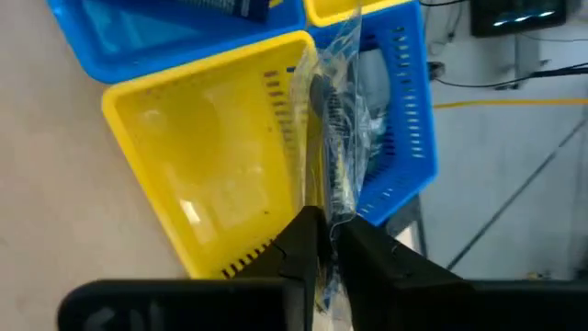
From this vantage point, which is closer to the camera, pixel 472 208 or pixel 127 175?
pixel 127 175

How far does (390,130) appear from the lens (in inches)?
11.14

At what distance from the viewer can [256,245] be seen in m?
0.232

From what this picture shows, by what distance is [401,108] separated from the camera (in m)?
0.266

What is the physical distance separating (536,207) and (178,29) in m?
3.989

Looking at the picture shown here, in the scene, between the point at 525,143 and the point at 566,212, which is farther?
the point at 566,212

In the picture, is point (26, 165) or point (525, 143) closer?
point (26, 165)

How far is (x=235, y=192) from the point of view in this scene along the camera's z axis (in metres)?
0.220

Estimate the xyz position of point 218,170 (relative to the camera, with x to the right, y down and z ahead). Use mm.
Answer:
(-55, 2, 210)

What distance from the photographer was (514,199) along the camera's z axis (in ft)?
8.988

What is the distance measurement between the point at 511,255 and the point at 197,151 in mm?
3633

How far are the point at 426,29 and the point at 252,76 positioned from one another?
1751 mm

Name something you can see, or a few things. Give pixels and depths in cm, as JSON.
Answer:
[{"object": "packet", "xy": [333, 130], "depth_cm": 9.3}]

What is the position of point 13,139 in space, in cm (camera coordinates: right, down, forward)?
(-14.1, -1.4, 14.6)

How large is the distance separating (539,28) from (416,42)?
81.21 inches

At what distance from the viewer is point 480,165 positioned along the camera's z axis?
2242mm

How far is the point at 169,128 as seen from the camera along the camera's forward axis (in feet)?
0.611

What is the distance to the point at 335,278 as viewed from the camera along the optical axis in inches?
3.51
